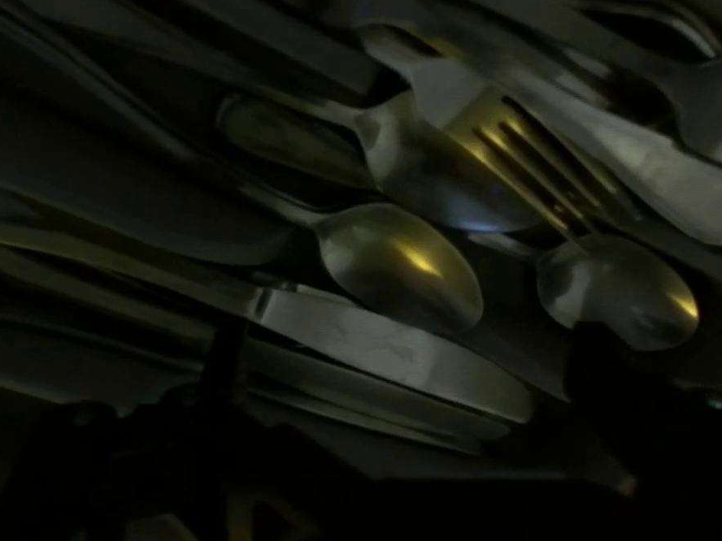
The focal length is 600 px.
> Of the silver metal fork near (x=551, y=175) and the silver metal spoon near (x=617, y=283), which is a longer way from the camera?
silver metal spoon
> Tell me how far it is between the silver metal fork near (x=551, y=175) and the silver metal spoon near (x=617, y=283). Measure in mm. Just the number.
63
